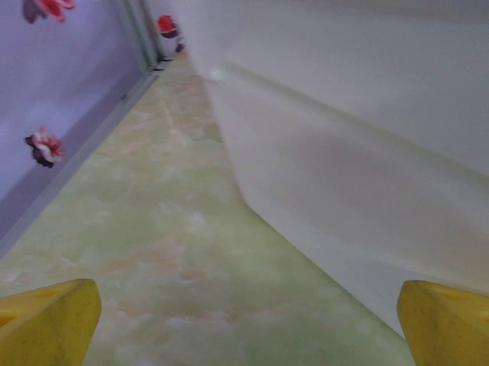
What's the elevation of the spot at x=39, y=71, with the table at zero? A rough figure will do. 5 cm
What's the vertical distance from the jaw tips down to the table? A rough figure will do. 8 cm
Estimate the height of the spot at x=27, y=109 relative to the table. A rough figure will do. 3 cm
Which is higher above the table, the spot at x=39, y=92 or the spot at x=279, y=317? the spot at x=39, y=92
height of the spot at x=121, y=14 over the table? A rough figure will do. 5 cm
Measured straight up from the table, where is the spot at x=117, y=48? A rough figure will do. 2 cm
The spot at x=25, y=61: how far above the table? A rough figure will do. 7 cm
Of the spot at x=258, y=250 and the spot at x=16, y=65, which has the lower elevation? the spot at x=258, y=250
